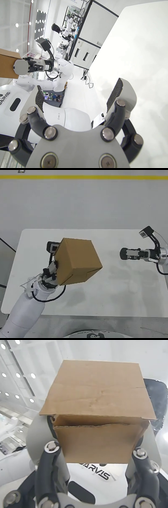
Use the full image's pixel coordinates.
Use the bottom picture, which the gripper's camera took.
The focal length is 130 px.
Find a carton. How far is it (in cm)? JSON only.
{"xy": [96, 420], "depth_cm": 9.6}
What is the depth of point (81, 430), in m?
0.10
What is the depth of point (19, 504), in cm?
6.8
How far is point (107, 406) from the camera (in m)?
0.10
